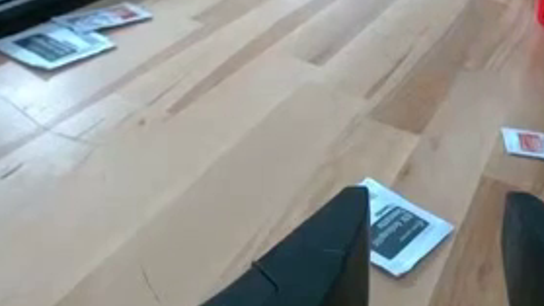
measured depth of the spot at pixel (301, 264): 8 cm
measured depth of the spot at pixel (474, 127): 40 cm
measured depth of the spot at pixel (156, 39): 47 cm
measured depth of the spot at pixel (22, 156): 36 cm
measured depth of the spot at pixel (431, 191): 35 cm
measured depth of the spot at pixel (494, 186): 36 cm
